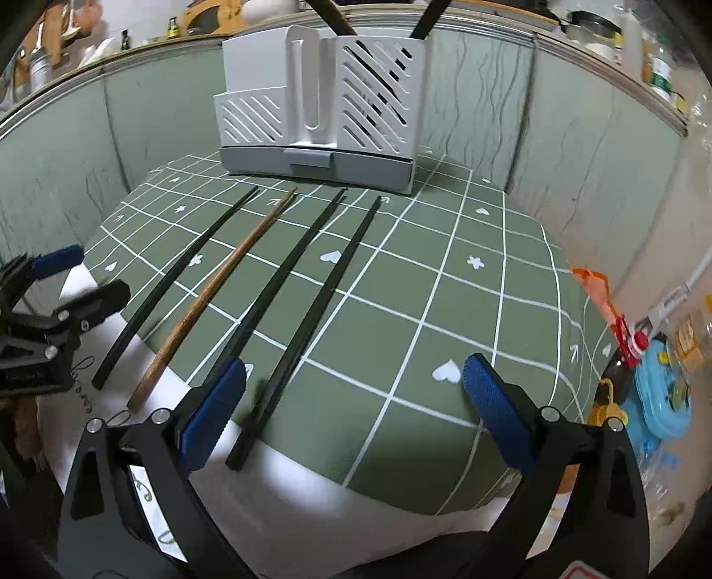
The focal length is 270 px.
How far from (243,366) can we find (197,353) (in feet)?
0.17

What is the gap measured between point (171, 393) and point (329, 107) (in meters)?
0.27

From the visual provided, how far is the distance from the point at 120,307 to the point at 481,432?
0.677ft

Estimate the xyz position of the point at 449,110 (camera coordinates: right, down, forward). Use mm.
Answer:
(220, -399, 505)

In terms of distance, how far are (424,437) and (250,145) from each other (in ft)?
1.07

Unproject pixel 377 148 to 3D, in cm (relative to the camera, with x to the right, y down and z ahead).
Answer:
(2.3, -13.4, 24.5)

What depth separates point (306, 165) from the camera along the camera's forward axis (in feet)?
0.87

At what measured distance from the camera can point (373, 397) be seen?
124mm

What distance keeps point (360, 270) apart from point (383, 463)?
122mm

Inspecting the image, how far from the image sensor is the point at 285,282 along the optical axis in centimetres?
17.5

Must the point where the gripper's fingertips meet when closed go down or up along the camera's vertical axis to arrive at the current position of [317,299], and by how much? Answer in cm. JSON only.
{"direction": "up", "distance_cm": 2.7}

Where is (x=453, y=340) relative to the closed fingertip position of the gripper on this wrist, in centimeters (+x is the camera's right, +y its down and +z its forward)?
(5.7, -0.5, 1.9)

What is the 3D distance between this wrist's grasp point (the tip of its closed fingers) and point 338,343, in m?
0.02

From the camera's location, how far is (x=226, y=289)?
0.556 feet

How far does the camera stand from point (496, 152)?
51.2 centimetres

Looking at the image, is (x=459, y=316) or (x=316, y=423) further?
(x=459, y=316)

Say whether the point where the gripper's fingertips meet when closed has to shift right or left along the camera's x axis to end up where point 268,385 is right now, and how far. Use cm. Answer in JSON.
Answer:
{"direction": "left", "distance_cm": 4.3}

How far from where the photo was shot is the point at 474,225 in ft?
0.78

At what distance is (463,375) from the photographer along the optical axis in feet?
0.42

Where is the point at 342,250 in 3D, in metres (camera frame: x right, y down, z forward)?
(-0.008, -0.025, 0.199)

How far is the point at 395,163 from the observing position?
0.808ft

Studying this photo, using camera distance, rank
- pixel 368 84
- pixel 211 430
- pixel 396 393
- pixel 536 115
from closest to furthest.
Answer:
1. pixel 211 430
2. pixel 396 393
3. pixel 368 84
4. pixel 536 115

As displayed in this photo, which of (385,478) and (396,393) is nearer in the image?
(385,478)

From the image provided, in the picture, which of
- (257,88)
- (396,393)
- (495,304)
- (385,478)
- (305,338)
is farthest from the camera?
(257,88)

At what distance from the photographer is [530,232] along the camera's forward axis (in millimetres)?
235

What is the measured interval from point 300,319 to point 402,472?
99 millimetres

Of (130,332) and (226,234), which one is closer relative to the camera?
(130,332)
